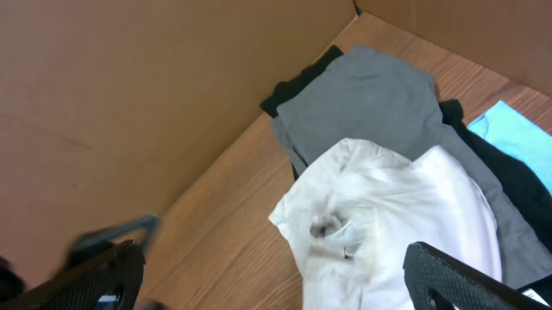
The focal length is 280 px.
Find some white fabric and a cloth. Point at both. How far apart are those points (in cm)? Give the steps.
White fabric: at (371, 201), depth ≈ 46.5 cm
Cloth: at (501, 126), depth ≈ 47.1 cm
Difference in the image plane ≈ 25.8 cm
Depth difference = 47.1 - 46.5 = 0.6 cm
Total distance = √(difference in the image plane² + depth difference²) = √(25.8² + 0.6²) = 25.8 cm
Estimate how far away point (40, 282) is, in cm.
74.5
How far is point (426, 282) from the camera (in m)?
0.08
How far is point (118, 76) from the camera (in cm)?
52.9
